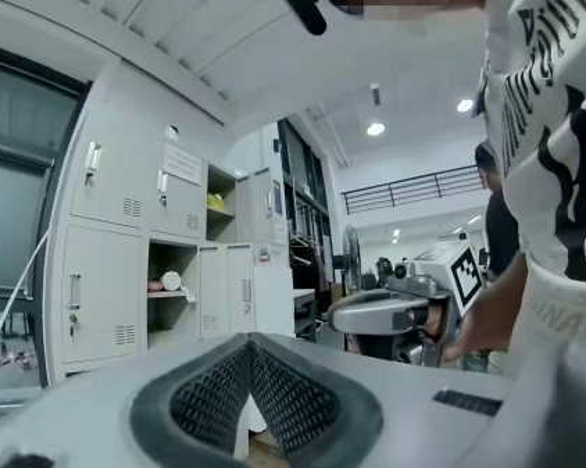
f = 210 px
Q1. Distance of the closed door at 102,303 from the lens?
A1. 46.6 cm

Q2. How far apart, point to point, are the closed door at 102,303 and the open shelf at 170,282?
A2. 35.8 cm

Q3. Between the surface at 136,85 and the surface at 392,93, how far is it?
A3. 536.9 cm

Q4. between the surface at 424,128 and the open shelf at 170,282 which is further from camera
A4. the surface at 424,128

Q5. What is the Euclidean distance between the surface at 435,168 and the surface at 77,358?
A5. 770.8 cm

